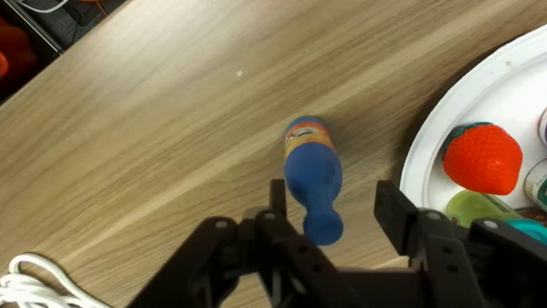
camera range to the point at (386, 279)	9.2cm.
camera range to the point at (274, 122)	23.0cm.
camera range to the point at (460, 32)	19.9cm.
